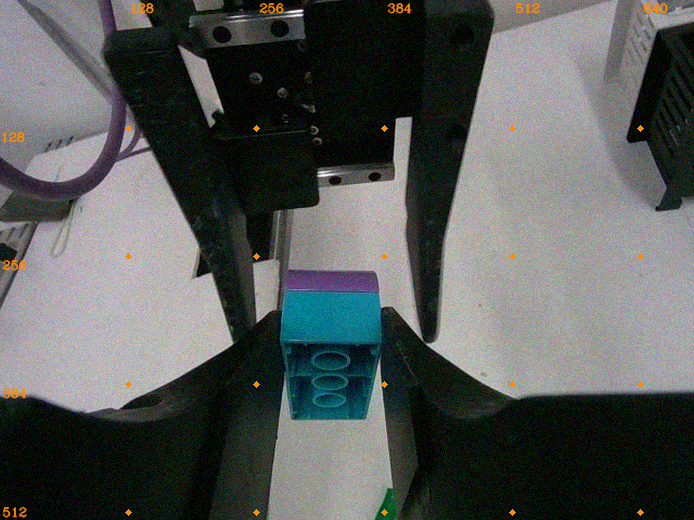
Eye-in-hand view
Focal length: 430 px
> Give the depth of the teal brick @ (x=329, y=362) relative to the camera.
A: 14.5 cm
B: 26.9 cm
A
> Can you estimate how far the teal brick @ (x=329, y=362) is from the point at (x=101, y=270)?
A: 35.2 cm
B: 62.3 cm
B
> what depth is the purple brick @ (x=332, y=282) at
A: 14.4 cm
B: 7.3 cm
A
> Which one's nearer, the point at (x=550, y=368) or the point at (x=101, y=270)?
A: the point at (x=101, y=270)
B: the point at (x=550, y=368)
B
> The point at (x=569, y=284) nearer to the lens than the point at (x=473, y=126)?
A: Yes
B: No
A
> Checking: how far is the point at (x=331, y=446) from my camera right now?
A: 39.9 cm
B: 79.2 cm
A
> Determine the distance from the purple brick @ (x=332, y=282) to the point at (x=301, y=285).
1.0 cm
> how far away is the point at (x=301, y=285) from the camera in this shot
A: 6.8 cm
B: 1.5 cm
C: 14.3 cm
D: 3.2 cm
C
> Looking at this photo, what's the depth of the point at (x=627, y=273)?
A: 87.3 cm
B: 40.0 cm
B
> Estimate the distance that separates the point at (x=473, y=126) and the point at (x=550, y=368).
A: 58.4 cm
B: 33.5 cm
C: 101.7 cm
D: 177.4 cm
B
